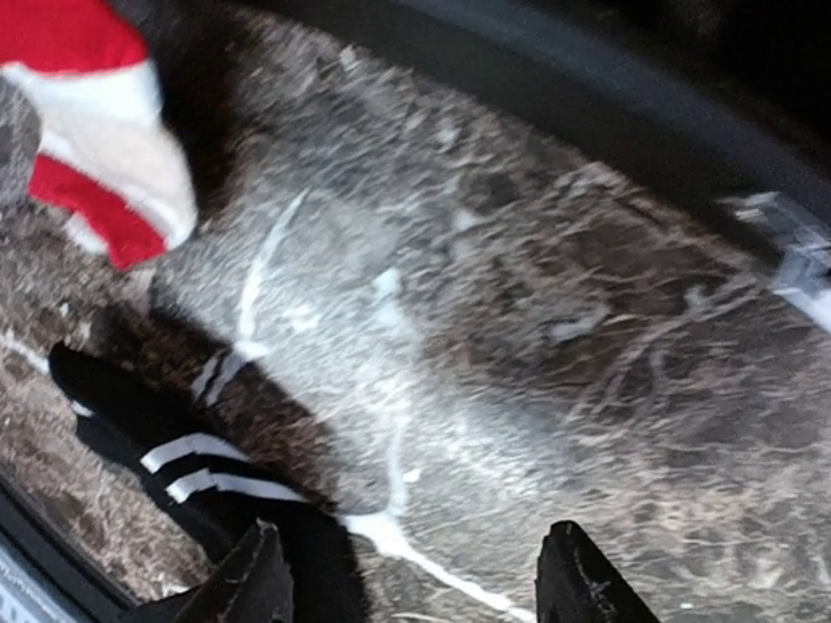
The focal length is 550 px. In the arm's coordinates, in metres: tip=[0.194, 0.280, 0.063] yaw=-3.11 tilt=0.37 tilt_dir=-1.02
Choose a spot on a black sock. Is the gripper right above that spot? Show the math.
Black sock: at (186, 464)
Spot straight below the gripper: (452, 473)
Offset right in the picture ≈ -0.064 m
Offset up in the picture ≈ 0.008 m
Picture right, in the arm's axes = (cos(yaw), sin(yaw)) = (cos(-3.11), sin(-3.11)) = (-1.000, -0.032)
Picture up, in the arm's axes = (-sin(yaw), cos(yaw)) = (0.032, -1.000)
Move = offset right × picture right + offset up × picture up = -0.064 × (-1.000, -0.032) + 0.008 × (0.032, -1.000) = (0.064, -0.006) m
Target = tip + move = (0.194, 0.280) + (0.064, -0.006) = (0.258, 0.274) m
Length of the move = √(0.064² + (-0.006)²) = 0.064 m
Lined up (within 0.02 m)? 0.064 ≥ 0.02, so no
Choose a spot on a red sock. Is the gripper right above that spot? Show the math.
Red sock: at (24, 5)
Spot straight below the gripper: (452, 473)
Offset right in the picture ≈ -0.080 m
Offset up in the picture ≈ 0.118 m
Picture right, in the arm's axes = (cos(yaw), sin(yaw)) = (cos(-3.11), sin(-3.11)) = (-1.000, -0.032)
Picture up, in the arm's axes = (-sin(yaw), cos(yaw)) = (0.032, -1.000)
Move = offset right × picture right + offset up × picture up = -0.080 × (-1.000, -0.032) + 0.118 × (0.032, -1.000) = (0.084, -0.115) m
Target = tip + move = (0.194, 0.280) + (0.084, -0.115) = (0.278, 0.165) m
Length of the move = √(0.084² + (-0.115)²) = 0.142 m
Lined up (within 0.02 m)? 0.142 ≥ 0.02, so no
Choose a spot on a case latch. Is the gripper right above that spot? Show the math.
Case latch: at (830, 271)
Spot straight below the gripper: (452, 473)
Offset right in the picture ≈ 0.054 m
Offset up in the picture ≈ 0.060 m
Picture right, in the arm's axes = (cos(yaw), sin(yaw)) = (cos(-3.11), sin(-3.11)) = (-1.000, -0.032)
Picture up, in the arm's axes = (-sin(yaw), cos(yaw)) = (0.032, -1.000)
Move = offset right × picture right + offset up × picture up = 0.054 × (-1.000, -0.032) + 0.060 × (0.032, -1.000) = (-0.052, -0.062) m
Target = tip + move = (0.194, 0.280) + (-0.052, -0.062) = (0.142, 0.218) m
Length of the move = √((-0.052)² + (-0.062)²) = 0.081 m
Lined up (within 0.02 m)? 0.081 ≥ 0.02, so no
